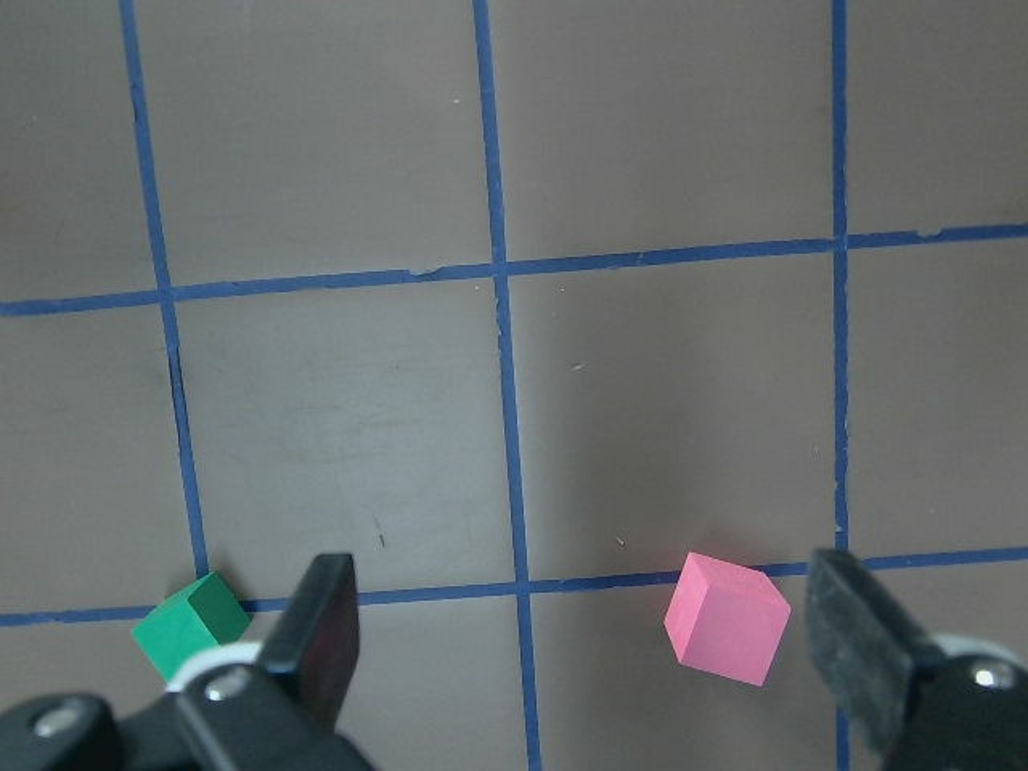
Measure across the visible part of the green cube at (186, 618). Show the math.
Actual span ≈ 4.1 cm
Edges: (173, 596), (203, 647)
Span in the image = √((203 − 173)² + (647 − 596)²) = 59 px
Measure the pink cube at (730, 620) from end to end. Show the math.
Actual span ≈ 7.7 cm
Edges: (672, 601), (779, 637)
Span in the image = √((779 − 672)² + (637 − 601)²) = 113 px
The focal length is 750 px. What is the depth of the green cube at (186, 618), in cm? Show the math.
Distance from the camera = focal length × actual span ÷ span in the image = 750 × 4.1 ÷ 59 = 52.1 cm
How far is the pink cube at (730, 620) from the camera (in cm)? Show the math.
Distance from the camera = focal length × actual span ÷ span in the image = 750 × 7.7 ÷ 113 = 51.1 cm
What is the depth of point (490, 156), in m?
0.52
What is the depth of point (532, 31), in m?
0.50
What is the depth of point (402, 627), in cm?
57.0
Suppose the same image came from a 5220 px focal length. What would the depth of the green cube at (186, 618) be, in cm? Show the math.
Distance from the camera = focal length × actual span ÷ span in the image = 5220 × 4.1 ÷ 59 = 362.7 cm
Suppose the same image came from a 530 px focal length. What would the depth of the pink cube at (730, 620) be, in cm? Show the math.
Distance from the camera = focal length × actual span ÷ span in the image = 530 × 7.7 ÷ 113 = 36.1 cm
